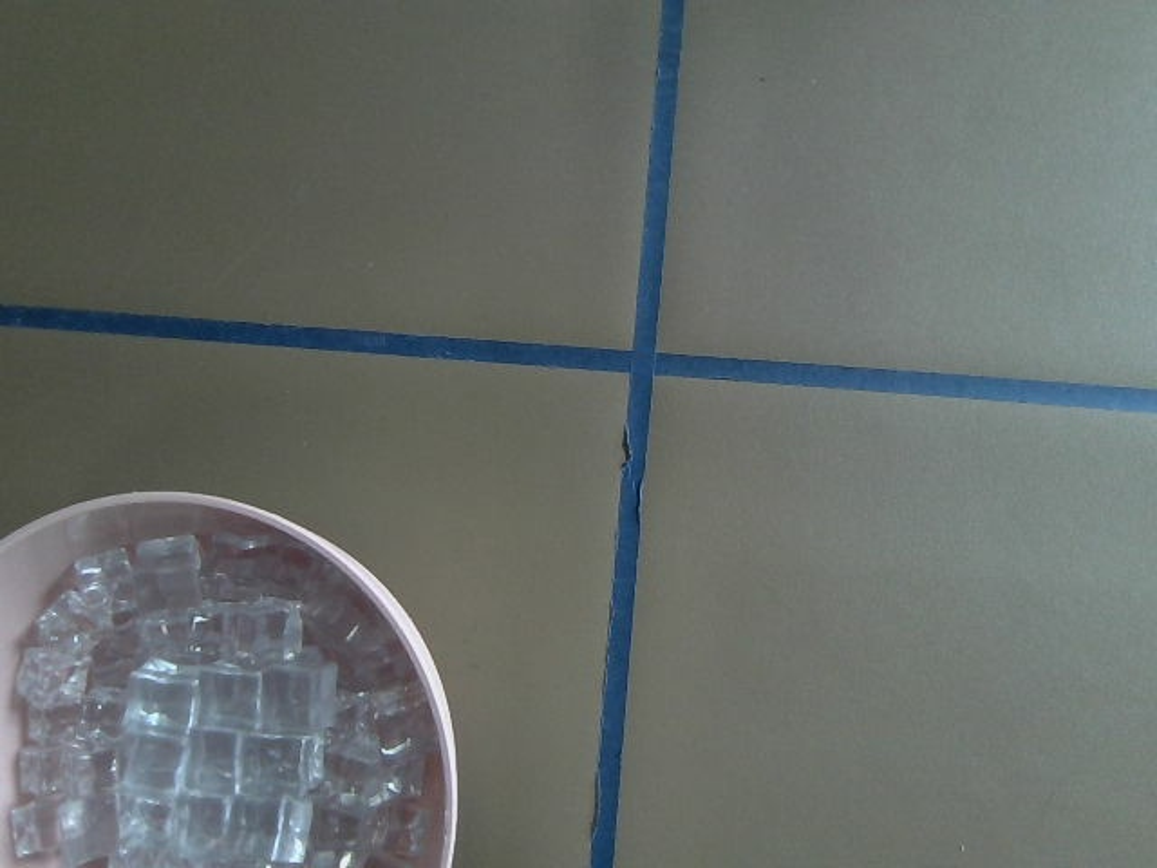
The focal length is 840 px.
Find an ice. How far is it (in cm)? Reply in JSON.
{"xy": [49, 679], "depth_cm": 32.7}
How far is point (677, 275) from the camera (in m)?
0.375
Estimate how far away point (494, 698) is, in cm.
36.8
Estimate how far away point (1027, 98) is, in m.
0.372
